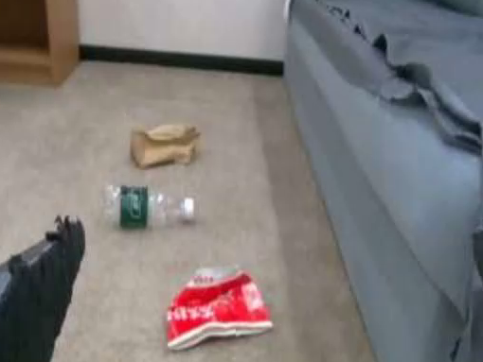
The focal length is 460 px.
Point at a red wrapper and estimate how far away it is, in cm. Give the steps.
Position in the image: (218, 305)
Edges: (167, 314), (260, 294)
Size in pixels = sqrt((260 - 167)**2 + (314 - 294)**2) = 95 px
True size ~ 15.5 cm
Depth = focal length * true size / size in pixels = 460 * 15.5 / 95 = 75.1 cm
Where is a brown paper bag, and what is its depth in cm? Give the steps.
Position in the image: (165, 145)
Edges: (130, 148), (197, 142)
Size in pixels = sqrt((197 - 130)**2 + (148 - 142)**2) = 67 px
True size ~ 17.5 cm
Depth = focal length * true size / size in pixels = 460 * 17.5 / 67 = 120.1 cm
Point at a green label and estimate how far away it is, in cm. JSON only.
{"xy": [133, 197], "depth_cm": 90.7}
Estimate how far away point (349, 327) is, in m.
0.77
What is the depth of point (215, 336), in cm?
72.4
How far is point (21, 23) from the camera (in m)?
1.71
